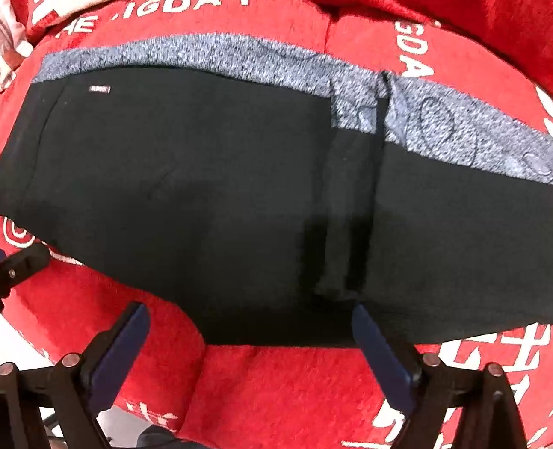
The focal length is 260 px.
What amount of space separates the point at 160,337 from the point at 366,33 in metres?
0.33

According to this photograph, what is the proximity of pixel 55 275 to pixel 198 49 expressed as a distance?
225 mm

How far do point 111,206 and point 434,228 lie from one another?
20.7cm

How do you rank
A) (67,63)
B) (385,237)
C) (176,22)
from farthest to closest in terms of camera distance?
(176,22)
(67,63)
(385,237)

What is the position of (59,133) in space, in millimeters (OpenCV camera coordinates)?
(-177, -78, 154)

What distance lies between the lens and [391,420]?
0.15 m

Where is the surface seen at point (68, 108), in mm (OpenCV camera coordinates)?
(-172, -101, 155)

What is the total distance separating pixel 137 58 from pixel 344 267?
0.21m

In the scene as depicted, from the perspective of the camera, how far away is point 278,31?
20.5 centimetres

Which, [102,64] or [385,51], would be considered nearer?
[102,64]

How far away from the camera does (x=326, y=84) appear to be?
177 millimetres

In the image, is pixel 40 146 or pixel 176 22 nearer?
pixel 40 146

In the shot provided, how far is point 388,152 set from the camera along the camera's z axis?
0.14m

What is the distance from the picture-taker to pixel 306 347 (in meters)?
0.16

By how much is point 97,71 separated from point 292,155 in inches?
7.13

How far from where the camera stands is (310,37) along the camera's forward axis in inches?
8.22

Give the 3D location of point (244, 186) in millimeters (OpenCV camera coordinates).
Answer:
(-20, -24, 164)

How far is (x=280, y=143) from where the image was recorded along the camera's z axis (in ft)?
0.56

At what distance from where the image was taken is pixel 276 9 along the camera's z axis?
0.20m

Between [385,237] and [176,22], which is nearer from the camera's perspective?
[385,237]

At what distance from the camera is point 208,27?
0.646 ft

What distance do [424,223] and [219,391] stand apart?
0.609ft

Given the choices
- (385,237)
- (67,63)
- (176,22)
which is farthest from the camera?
(176,22)
